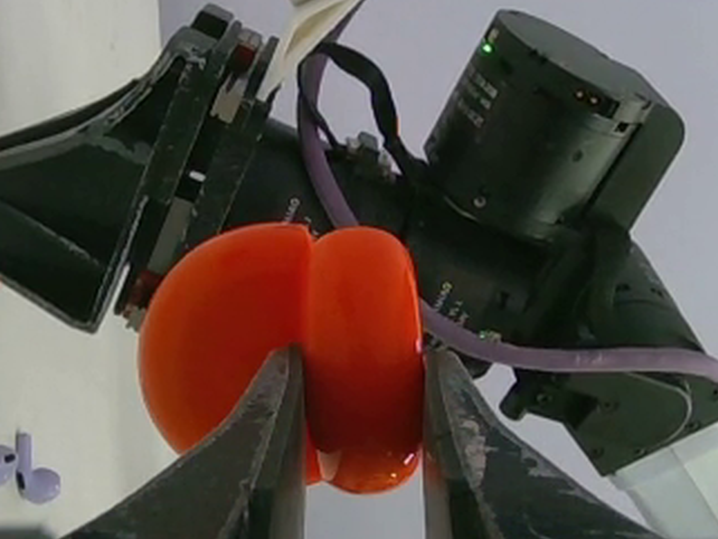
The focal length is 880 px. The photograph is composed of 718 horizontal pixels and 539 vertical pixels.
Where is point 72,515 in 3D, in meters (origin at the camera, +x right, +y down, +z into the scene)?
(-0.151, 0.130, 0.464)

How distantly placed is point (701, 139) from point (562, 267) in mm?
658

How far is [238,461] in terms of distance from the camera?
96mm

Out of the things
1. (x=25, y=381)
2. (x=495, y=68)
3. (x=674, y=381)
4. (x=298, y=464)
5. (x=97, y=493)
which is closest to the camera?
(x=298, y=464)

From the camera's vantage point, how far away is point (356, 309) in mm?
136

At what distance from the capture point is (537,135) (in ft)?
0.847

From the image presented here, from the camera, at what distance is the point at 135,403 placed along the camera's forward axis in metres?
0.617

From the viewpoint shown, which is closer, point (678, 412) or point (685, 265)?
point (678, 412)

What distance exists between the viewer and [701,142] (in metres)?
0.871

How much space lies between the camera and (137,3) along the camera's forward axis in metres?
0.704

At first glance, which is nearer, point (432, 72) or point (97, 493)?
point (97, 493)

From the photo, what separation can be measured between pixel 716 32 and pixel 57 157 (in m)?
0.778

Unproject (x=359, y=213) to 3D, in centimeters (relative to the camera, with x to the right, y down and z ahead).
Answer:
(0.0, -1.8, 28.2)

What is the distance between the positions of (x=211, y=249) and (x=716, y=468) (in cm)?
24.4

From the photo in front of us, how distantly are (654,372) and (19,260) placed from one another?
213 mm

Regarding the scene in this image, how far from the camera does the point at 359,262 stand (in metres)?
0.141

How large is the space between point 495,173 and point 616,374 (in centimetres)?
8.1

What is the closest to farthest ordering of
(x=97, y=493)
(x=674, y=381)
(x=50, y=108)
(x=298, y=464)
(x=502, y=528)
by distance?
(x=502, y=528) → (x=298, y=464) → (x=674, y=381) → (x=50, y=108) → (x=97, y=493)

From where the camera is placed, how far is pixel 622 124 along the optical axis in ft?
0.857

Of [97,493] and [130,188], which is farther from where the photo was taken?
[97,493]

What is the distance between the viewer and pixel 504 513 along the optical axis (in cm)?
8.1

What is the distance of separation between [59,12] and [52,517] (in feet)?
0.900

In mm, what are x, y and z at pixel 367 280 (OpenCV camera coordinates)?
(1, 2, 139)
